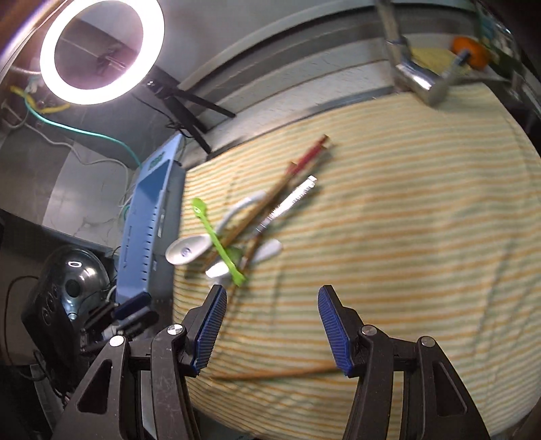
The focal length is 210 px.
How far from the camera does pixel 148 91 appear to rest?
0.33 meters

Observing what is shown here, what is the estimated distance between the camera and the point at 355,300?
16.1 cm

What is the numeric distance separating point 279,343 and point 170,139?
559mm

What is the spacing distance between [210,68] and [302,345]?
53.6cm

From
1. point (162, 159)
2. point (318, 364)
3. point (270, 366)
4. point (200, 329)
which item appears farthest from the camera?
point (162, 159)

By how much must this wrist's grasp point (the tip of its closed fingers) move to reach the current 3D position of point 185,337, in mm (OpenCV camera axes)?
(-36, 5, -57)

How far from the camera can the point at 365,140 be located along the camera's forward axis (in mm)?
193

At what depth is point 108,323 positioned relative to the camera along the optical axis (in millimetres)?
181

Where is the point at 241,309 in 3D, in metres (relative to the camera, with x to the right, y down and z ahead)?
(-0.034, 0.084, 0.224)

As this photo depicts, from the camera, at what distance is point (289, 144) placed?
9.90 inches

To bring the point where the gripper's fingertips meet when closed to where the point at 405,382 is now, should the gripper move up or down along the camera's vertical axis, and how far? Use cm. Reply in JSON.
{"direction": "down", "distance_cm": 2.4}

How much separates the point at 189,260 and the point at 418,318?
27.3cm

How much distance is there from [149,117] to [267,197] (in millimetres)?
441

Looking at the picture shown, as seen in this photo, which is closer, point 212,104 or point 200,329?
point 200,329

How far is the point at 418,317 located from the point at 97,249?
32.65 inches

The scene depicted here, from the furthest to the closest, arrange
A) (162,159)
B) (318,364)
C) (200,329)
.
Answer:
1. (162,159)
2. (318,364)
3. (200,329)

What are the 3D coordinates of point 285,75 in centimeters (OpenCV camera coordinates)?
(2.7, -30.9, 32.0)

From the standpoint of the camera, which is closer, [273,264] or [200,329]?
[200,329]

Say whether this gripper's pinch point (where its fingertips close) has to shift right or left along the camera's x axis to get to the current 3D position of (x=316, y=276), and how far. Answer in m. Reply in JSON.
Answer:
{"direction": "right", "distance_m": 0.041}

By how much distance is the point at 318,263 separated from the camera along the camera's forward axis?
191 millimetres

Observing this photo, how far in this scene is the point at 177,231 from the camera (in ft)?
1.12

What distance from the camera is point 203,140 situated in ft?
1.29

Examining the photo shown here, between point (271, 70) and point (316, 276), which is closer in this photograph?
point (316, 276)

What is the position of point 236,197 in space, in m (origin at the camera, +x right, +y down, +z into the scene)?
(-0.048, -0.050, 0.276)

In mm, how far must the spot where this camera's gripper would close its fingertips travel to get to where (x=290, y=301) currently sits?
73

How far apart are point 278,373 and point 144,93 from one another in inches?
22.54

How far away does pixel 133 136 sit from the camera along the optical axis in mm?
460
